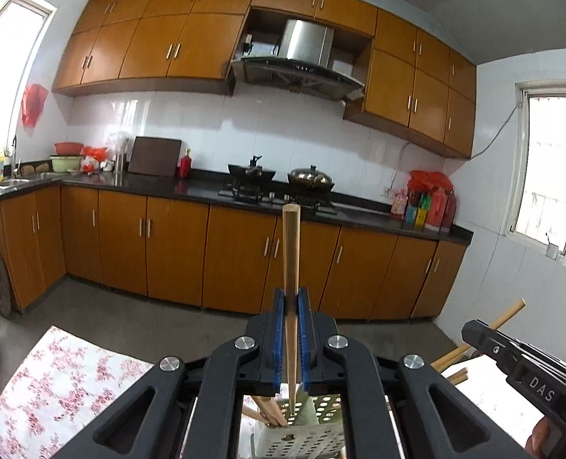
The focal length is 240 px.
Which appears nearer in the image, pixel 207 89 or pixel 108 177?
pixel 108 177

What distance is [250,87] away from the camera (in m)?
1.59

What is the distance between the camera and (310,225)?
4.410 ft

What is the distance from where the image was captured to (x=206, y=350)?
114.8 centimetres

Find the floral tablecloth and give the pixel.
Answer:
(63, 376)

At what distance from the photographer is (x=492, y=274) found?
4.041ft

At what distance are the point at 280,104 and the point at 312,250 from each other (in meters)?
1.11

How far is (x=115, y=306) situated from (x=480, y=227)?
2648mm

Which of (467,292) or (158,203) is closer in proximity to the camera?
(158,203)

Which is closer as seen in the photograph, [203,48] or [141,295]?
[203,48]

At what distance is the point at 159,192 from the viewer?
120.2 centimetres

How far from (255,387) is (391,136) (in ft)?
6.99

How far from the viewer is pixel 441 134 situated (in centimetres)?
146.9

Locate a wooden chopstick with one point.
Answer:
(291, 254)

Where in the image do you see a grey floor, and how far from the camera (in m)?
(154, 313), 1.304 m

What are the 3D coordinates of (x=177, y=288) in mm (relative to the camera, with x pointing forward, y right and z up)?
(1367, -650, -357)

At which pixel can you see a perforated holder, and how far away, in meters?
(292, 441), 0.195 meters

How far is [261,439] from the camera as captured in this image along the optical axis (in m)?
0.19

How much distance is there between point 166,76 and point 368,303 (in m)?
2.02

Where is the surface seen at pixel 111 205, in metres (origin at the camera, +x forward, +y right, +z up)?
(1.171, -1.007, 0.148)

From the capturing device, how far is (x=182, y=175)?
5.361 feet
